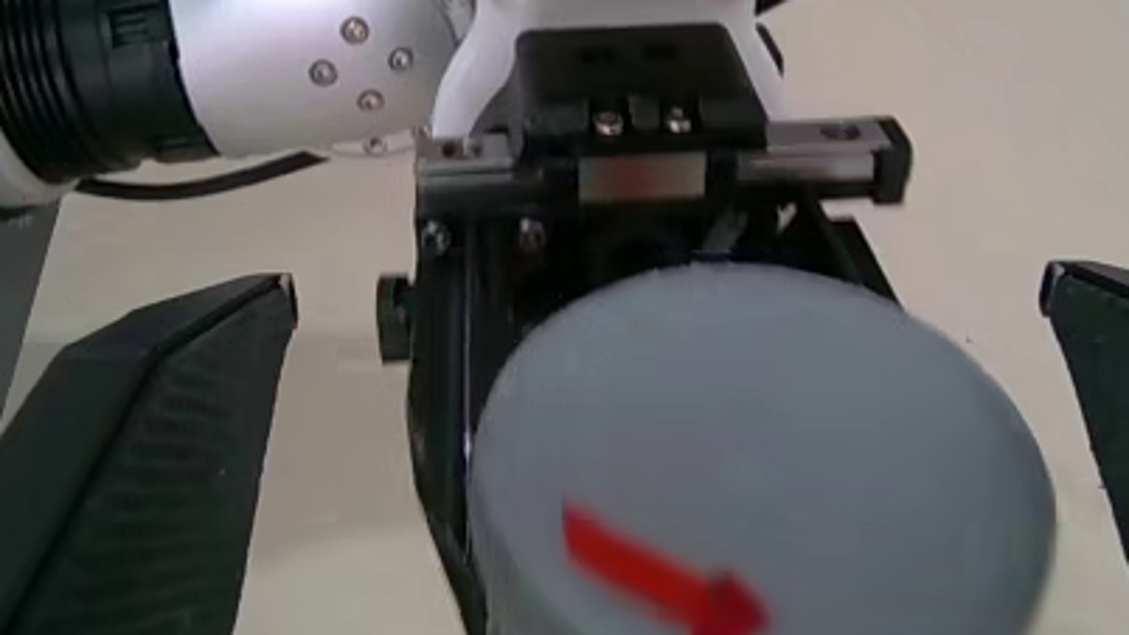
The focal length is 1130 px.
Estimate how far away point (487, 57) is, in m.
0.188
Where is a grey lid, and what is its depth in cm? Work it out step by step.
Location: (779, 431)
Edge pixels: (472, 473), (1048, 555)
Size in the image = √((1048 - 472)² + (555 - 473)²) = 582 px
Actual size ≈ 4.6 cm
Distance = focal length · actual size / size in the image = 1130 · 4.6 / 582 = 8.9 cm
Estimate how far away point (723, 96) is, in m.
0.165
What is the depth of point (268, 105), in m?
0.243
